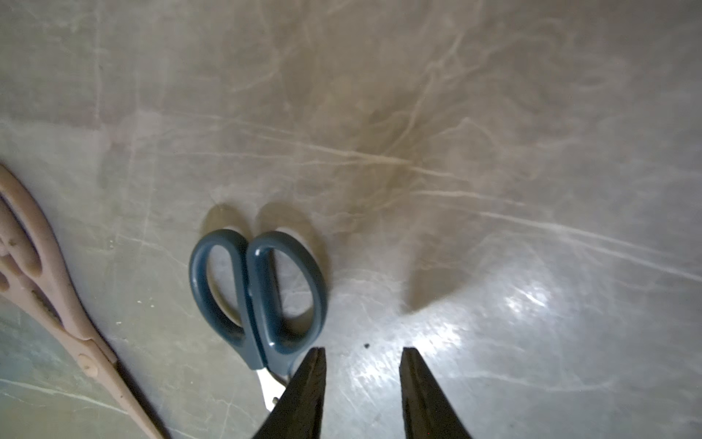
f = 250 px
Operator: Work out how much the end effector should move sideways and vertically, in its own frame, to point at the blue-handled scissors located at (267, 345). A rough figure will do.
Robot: 48 mm to the left and 23 mm down
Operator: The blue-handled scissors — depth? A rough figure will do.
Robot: 127 mm
